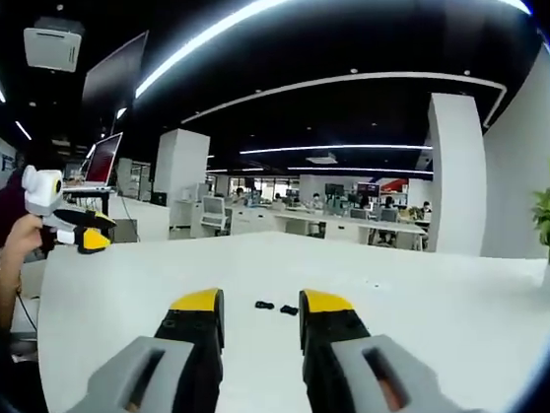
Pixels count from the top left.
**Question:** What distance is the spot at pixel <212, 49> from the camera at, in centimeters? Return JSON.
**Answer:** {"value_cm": 208}

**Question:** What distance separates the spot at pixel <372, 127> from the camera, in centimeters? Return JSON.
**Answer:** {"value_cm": 372}

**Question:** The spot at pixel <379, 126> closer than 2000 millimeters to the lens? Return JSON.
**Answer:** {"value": false}

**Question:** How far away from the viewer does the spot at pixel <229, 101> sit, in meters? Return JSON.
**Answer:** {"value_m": 3.43}

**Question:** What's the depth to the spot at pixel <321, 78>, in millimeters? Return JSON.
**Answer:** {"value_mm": 2475}

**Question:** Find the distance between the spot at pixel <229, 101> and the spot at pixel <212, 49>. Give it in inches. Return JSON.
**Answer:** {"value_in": 53}

